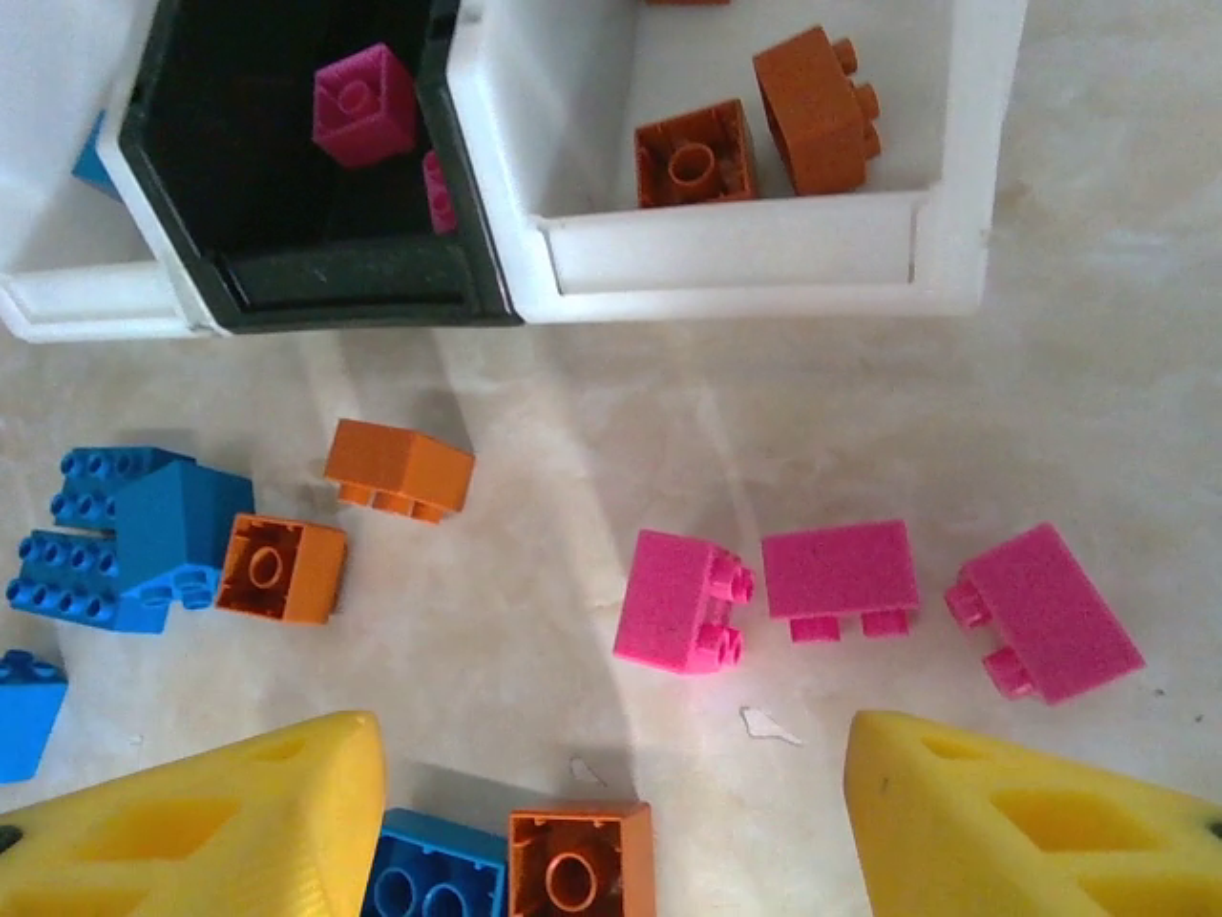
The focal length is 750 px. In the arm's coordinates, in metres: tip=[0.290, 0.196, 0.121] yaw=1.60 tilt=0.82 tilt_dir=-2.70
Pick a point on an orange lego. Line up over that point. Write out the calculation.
Orange lego: at (392, 469)
Going straight down, the gripper lands at: (787, 715)
Gap right in the image: about -0.102 m
Gap up in the image: about 0.069 m
Image right, in the arm's axes = (cos(yaw), sin(yaw)) = (cos(1.60), sin(1.60)) = (-0.029, 1.000)
Image up, in the arm's axes = (-sin(yaw), cos(yaw)) = (-1.000, -0.029)
Move = gap right * image right + gap up * image up = -0.102 * (-0.029, 1.000) + 0.069 * (-1.000, -0.029) = (-0.066, -0.104) m
Target = tip + move = (0.290, 0.196) + (-0.066, -0.104) = (0.224, 0.092) m
Length of the move = sqrt((-0.066)^2 + (-0.104)^2) = 0.123 m
Lined up to begin with (within 0.02 m)? 0.123 >= 0.02, so no
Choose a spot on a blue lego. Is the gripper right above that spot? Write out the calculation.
Blue lego: at (31, 682)
Going straight down, the gripper lands at: (787, 715)
Gap right in the image: about -0.279 m
Gap up in the image: about 0.010 m
Image right, in the arm's axes = (cos(yaw), sin(yaw)) = (cos(1.60), sin(1.60)) = (-0.029, 1.000)
Image up, in the arm's axes = (-sin(yaw), cos(yaw)) = (-1.000, -0.029)
Move = gap right * image right + gap up * image up = -0.279 * (-0.029, 1.000) + 0.010 * (-1.000, -0.029) = (-0.002, -0.279) m
Target = tip + move = (0.290, 0.196) + (-0.002, -0.279) = (0.288, -0.083) m
Length of the move = sqrt((-0.002)^2 + (-0.279)^2) = 0.279 m
Lined up (within 0.02 m)? 0.279 >= 0.02, so no
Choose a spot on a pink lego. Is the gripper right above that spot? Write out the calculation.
Pink lego: at (1066, 648)
Going straight down, the gripper lands at: (787, 715)
Gap right in the image: about 0.061 m
Gap up in the image: about 0.014 m
Image right, in the arm's axes = (cos(yaw), sin(yaw)) = (cos(1.60), sin(1.60)) = (-0.029, 1.000)
Image up, in the arm's axes = (-sin(yaw), cos(yaw)) = (-1.000, -0.029)
Move = gap right * image right + gap up * image up = 0.061 * (-0.029, 1.000) + 0.014 * (-1.000, -0.029) = (-0.016, 0.061) m
Target = tip + move = (0.290, 0.196) + (-0.016, 0.061) = (0.274, 0.257) m
Length of the move = sqrt((-0.016)^2 + 0.061^2) = 0.063 m
Lined up (within 0.02 m)? 0.063 >= 0.02, so no
